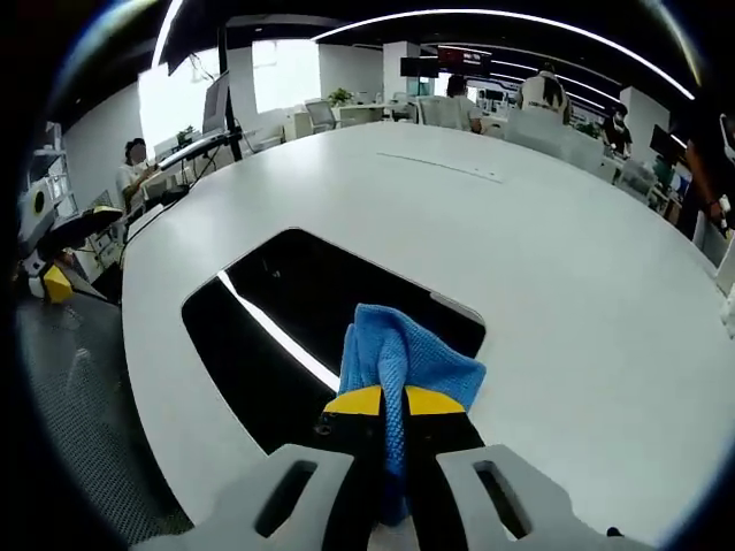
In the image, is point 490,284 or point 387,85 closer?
point 490,284

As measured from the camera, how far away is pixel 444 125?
1.801 metres

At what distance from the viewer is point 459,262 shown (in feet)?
0.683

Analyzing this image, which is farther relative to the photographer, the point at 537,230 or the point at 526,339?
the point at 537,230

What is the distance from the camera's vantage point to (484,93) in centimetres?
383.8

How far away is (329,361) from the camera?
140 millimetres

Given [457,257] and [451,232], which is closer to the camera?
[457,257]

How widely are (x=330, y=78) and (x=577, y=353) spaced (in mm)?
6392

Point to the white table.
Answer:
(574, 265)

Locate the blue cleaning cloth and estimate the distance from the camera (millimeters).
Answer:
(402, 359), 114 millimeters

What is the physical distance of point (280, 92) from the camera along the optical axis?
3.750 metres

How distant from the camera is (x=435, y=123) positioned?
1849 millimetres

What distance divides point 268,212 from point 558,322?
0.363 metres

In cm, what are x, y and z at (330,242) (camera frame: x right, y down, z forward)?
(-3.8, -3.4, 24.5)

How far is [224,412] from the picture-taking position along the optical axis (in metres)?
0.117

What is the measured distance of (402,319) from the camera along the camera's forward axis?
12.8 centimetres

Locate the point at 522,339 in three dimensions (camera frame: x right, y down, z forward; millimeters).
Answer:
(111, 47, 143)

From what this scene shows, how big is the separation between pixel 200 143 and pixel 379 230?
0.774 metres

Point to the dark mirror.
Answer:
(309, 300)

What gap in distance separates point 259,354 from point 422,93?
4222 mm
